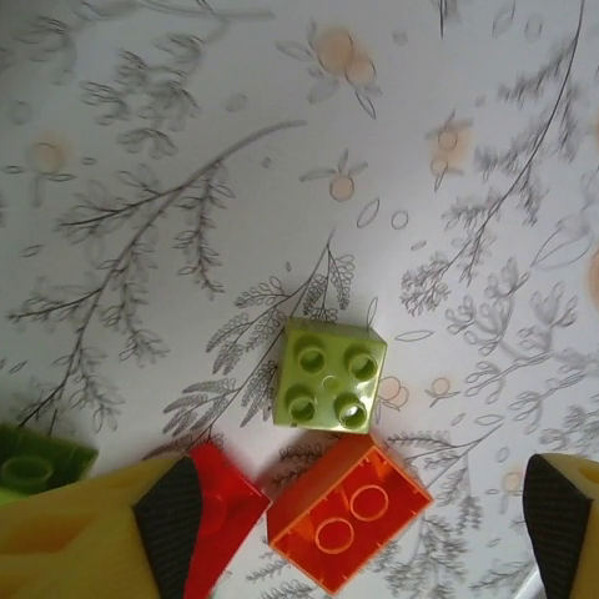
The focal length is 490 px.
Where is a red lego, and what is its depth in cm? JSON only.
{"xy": [350, 504], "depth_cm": 15.9}
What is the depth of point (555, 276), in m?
0.183
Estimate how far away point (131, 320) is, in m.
0.156
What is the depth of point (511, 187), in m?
0.173
